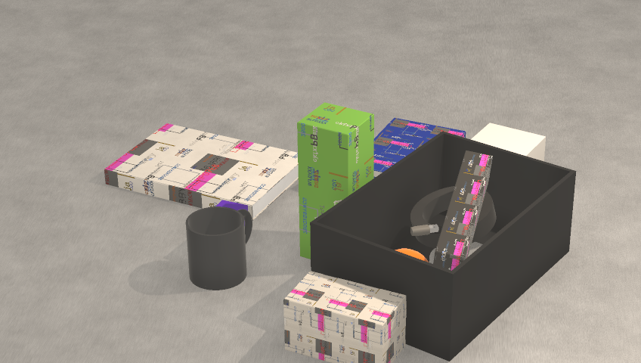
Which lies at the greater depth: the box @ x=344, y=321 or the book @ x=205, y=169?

book

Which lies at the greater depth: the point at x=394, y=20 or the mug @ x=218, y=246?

point at x=394, y=20

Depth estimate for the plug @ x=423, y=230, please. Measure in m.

1.71

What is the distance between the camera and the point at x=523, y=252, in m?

1.67

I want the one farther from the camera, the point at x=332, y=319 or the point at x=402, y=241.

point at x=402, y=241

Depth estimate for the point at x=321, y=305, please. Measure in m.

1.55

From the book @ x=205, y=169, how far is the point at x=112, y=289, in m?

0.29

